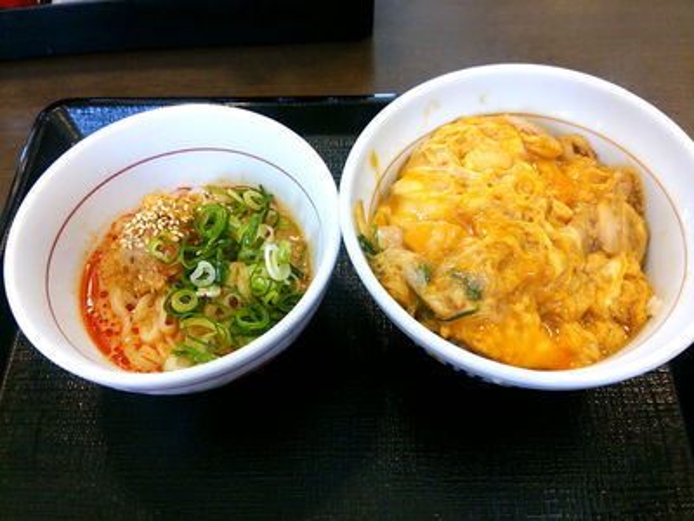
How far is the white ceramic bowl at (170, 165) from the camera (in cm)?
28.9
